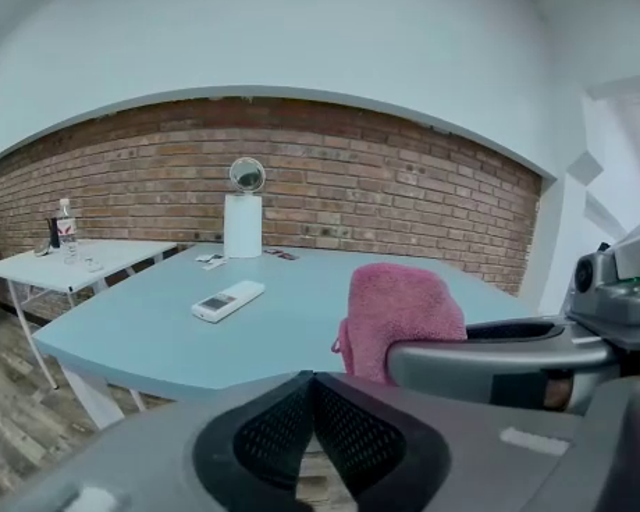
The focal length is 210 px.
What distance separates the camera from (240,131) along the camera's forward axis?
0.834 m

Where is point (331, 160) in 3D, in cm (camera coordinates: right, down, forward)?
(5.5, -42.8, 90.7)

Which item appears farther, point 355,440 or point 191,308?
point 191,308

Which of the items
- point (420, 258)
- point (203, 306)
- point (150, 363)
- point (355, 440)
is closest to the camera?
point (355, 440)

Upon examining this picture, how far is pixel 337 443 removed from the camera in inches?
3.06

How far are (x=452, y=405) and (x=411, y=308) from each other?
0.205 ft

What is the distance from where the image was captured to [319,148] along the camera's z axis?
89.0 centimetres

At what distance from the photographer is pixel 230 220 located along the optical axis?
67.7 cm

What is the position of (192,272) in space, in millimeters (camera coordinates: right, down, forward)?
(-352, 42, 525)

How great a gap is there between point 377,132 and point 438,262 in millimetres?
687

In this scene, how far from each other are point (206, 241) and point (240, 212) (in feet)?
1.245

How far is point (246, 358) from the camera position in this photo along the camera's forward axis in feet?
0.786

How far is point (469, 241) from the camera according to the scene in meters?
1.077

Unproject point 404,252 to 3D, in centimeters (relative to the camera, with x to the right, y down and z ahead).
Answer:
(42.9, -2.0, 103.9)

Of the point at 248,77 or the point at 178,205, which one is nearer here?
the point at 248,77

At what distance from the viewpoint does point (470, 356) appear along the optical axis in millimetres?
71

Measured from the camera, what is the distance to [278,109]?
83.0 cm

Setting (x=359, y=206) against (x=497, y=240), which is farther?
(x=497, y=240)

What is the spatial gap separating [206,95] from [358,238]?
0.949 meters

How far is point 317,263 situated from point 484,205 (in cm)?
106.2

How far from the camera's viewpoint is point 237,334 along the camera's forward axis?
287 mm

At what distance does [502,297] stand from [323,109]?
3.292 ft

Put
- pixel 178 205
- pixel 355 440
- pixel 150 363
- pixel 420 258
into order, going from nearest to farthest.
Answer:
pixel 355 440
pixel 150 363
pixel 178 205
pixel 420 258
